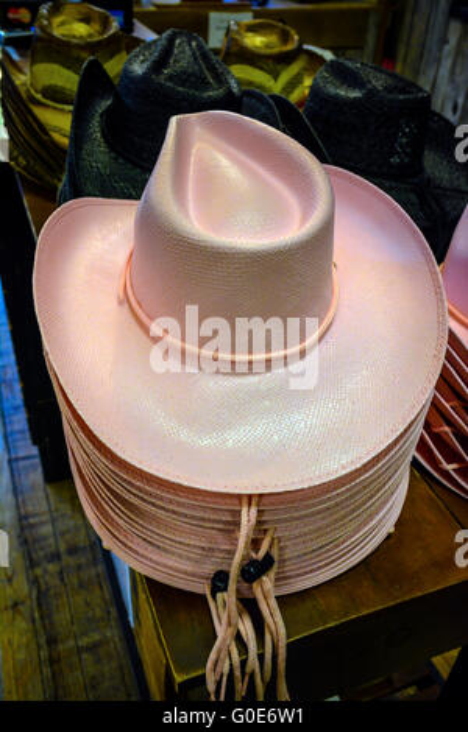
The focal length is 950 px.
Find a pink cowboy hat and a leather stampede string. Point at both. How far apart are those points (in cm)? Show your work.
Pink cowboy hat: at (234, 268), depth ≈ 69.7 cm
Leather stampede string: at (241, 617), depth ≈ 72.6 cm
Gap in the image plane ≈ 26.3 cm
Depth gap = 72.6 - 69.7 = 2.9 cm
Distance = √(gap in the image plane² + depth gap²) = √(26.3² + 2.9²) = 26.5 cm
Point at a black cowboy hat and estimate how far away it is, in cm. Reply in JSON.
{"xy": [147, 114], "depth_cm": 99.3}
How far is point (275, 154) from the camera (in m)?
0.768
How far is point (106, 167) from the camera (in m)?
1.007
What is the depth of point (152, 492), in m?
0.703
